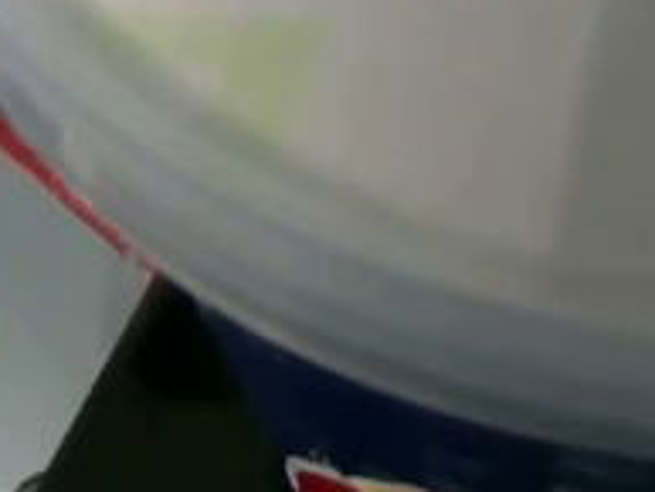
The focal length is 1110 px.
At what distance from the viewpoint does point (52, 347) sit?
4.251ft

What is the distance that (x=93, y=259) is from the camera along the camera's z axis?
1318 millimetres

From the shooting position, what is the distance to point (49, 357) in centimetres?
129.3

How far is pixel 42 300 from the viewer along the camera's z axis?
4.327 feet

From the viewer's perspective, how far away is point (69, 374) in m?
1.281

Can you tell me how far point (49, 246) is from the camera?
1.338 m
